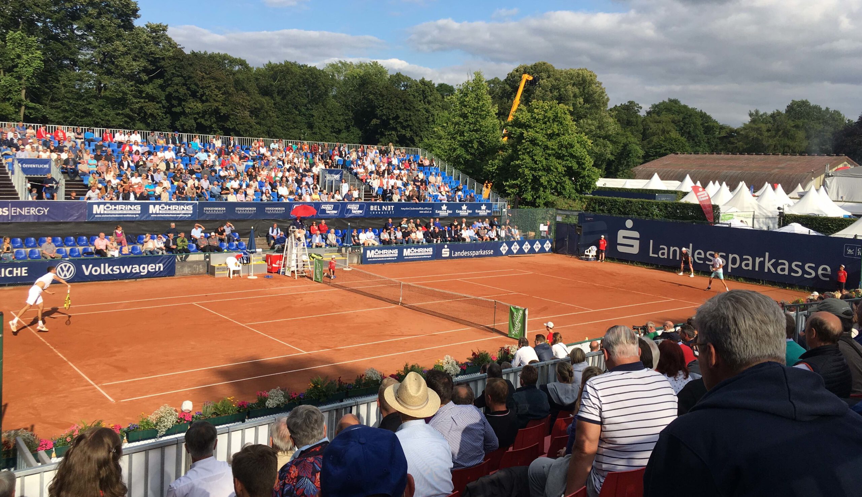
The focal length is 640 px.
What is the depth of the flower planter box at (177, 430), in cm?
843.0
